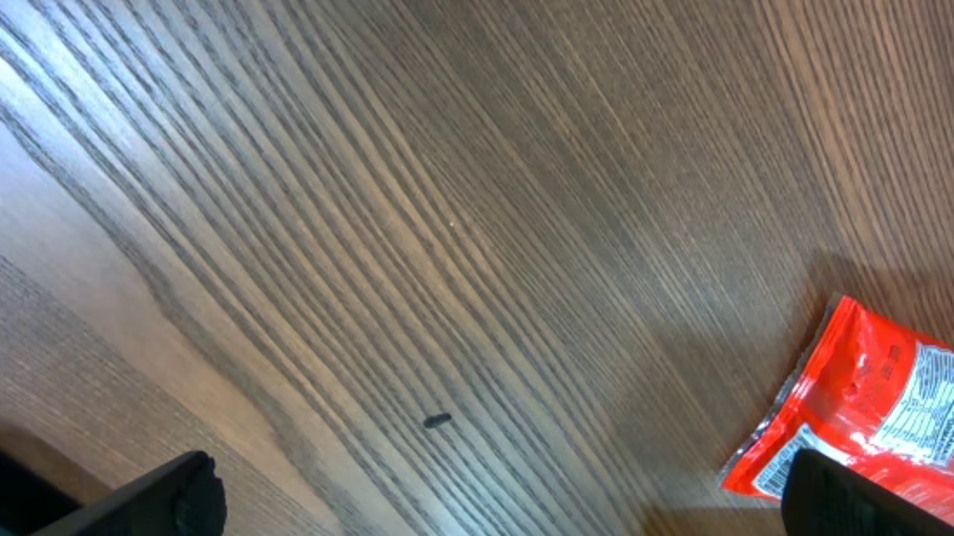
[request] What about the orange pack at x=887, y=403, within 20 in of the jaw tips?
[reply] Yes.
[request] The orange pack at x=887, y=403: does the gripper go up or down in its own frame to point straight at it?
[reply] Down.
